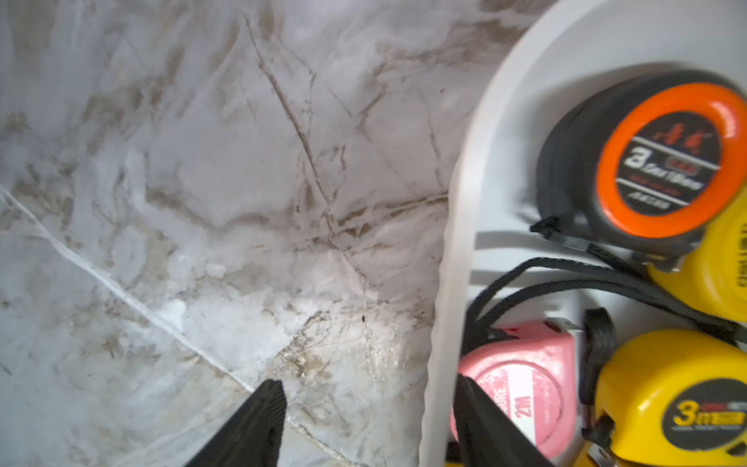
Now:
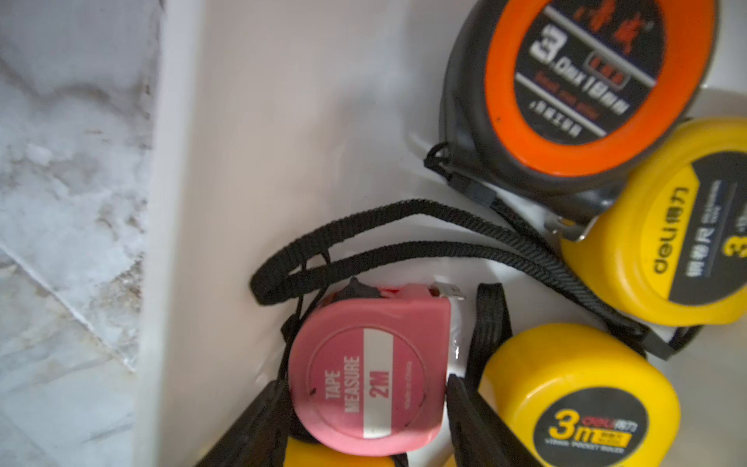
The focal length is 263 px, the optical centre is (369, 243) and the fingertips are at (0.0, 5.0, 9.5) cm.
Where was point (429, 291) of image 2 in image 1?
[550, 328]
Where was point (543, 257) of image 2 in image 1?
[637, 283]
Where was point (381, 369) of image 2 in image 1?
[523, 395]
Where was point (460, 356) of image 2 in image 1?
[579, 372]
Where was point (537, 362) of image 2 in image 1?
[653, 367]
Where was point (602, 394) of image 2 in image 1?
[715, 384]
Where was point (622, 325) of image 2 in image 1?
[715, 325]
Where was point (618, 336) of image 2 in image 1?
[711, 333]
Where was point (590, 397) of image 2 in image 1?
[705, 388]
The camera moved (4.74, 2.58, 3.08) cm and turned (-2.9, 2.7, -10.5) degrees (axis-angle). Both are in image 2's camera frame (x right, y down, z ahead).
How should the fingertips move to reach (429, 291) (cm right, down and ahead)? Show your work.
Same point in image 1: (550, 328)
Lens distortion: small
Without the rotation = (550, 328) rotated by (2.9, -2.7, 10.5) degrees = (513, 340)
Disparity in x = 513 - 429 = 84 px
Pixels from centre = 513 - 369 = 144 px
Depth = (focal length * move right - pixels from centre * move ahead) / disparity = (263 * 4.74 - 144 * 3.08) / 84 = (1246.62 - 443.52) / 84 = 803.1 / 84 = 9.6 cm
Right of the camera ≈ 2.2 cm
Down from the camera ≈ 1.6 cm
From the fingertips = (right, down, depth) - fingertips = (2.2, 1.6, 9.6) - (0.0, 5.0, 9.5) = (2.2, -3.4, 0.1) cm
Between the fingers? no
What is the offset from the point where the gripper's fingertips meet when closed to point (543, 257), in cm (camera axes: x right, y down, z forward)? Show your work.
Same point in image 1: (637, 283)
Lens distortion: small
Without the rotation = (637, 283) rotated by (2.9, -2.7, 10.5) degrees = (601, 312)
Disparity in x = 601 - 543 = 58 px
Pixels from centre = 601 - 369 = 232 px
Depth = (focal length * move right - pixels from centre * move ahead) / disparity = (263 * 4.74 - 232 * 3.08) / 58 = (1246.62 - 714.56) / 58 = 532.06 / 58 = 9.2 cm
Right of the camera = (x - centre x) * depth / focal length = (543 - 369) * 9.2 / 263 = 6.1 cm
Down from the camera = (y - centre y) * depth / focal length = (257 - 243) * 9.2 / 263 = 0.5 cm
From the fingertips = (right, down, depth) - fingertips = (6.1, 0.5, 9.2) - (0.0, 5.0, 9.5) = (6.1, -4.5, -0.3) cm
Between the fingers? no
